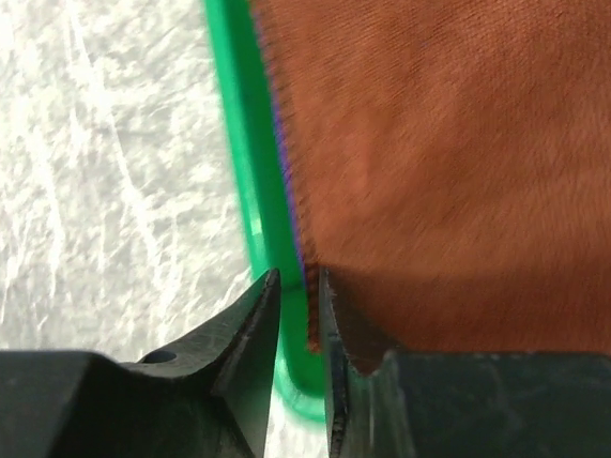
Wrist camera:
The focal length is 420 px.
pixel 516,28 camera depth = 0.129 meters
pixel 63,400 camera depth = 0.035 meters
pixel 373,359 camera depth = 0.075 meters
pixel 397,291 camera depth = 0.136 meters
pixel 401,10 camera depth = 0.138 meters
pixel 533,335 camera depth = 0.123 meters
